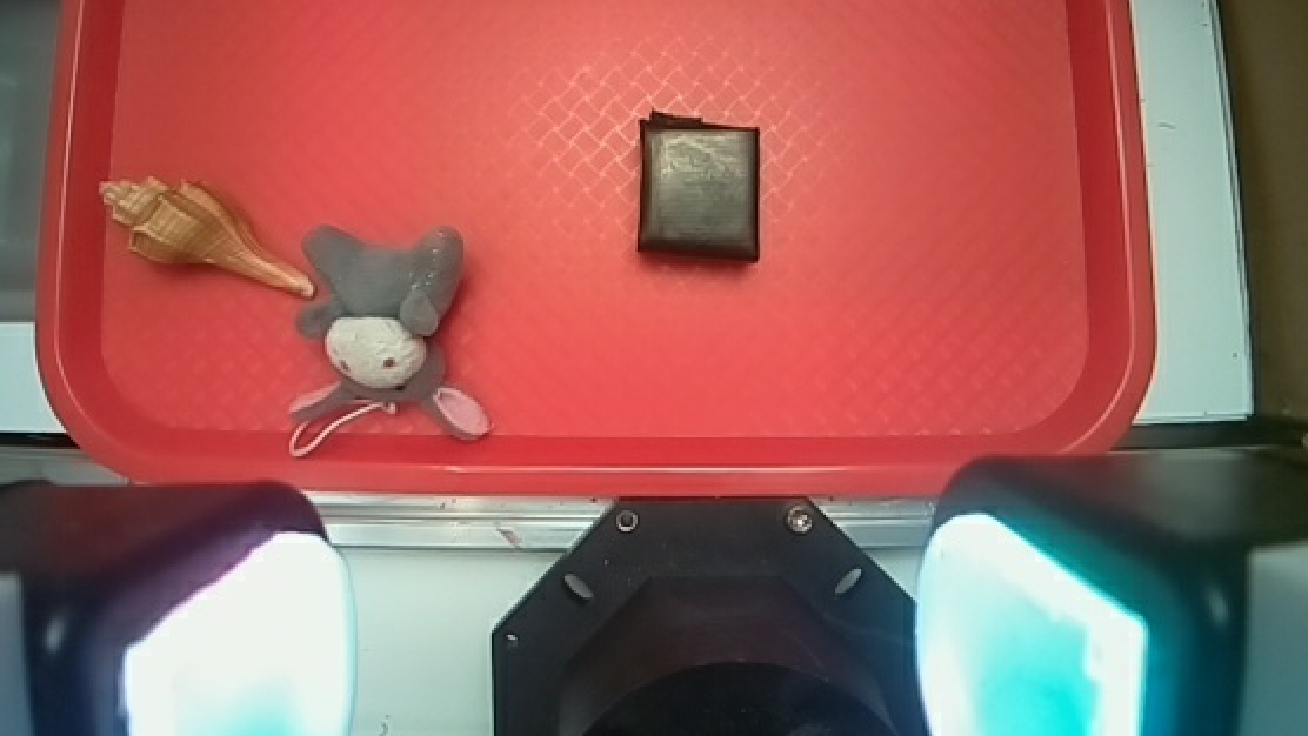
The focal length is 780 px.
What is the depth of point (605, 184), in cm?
30.2
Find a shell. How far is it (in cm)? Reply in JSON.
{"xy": [194, 224], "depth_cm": 28.5}
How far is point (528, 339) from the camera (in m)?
0.296
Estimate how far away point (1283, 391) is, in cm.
27.6
